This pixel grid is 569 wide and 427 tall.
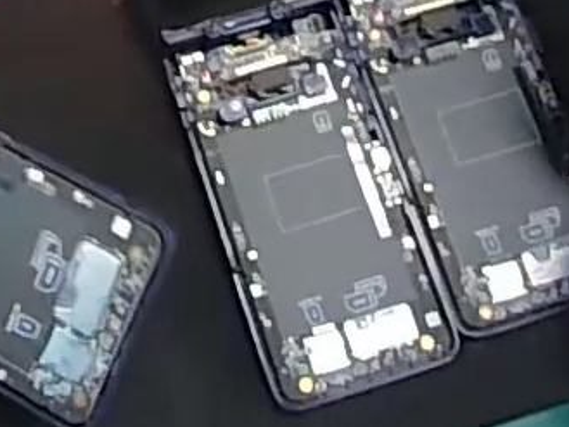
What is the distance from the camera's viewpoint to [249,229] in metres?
0.405

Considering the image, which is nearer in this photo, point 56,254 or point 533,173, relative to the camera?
point 56,254

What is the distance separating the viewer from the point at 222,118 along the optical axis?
0.414 meters

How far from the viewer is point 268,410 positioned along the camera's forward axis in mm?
392

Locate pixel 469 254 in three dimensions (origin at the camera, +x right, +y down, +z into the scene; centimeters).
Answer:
(7.7, 1.7, 41.5)

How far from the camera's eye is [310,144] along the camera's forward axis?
1.371 ft

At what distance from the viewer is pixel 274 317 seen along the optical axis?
1.308 feet

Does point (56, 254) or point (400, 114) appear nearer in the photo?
point (56, 254)

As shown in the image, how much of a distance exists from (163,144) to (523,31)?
170mm

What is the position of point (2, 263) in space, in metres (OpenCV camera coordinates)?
(-0.091, 0.017, 0.308)

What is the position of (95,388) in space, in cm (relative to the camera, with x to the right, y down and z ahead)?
(-6.0, 5.6, 30.7)

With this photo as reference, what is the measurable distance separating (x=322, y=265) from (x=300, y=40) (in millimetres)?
100

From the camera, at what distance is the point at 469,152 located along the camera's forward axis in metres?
0.427

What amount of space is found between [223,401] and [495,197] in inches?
5.70

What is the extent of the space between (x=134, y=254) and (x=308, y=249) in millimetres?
124

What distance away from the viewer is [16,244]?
30.5 centimetres

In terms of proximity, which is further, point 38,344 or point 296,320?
point 296,320

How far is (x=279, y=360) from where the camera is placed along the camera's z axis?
39.6 centimetres

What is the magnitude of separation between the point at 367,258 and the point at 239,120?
8.0cm

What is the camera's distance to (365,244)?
41.1 centimetres

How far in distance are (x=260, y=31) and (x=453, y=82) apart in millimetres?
88
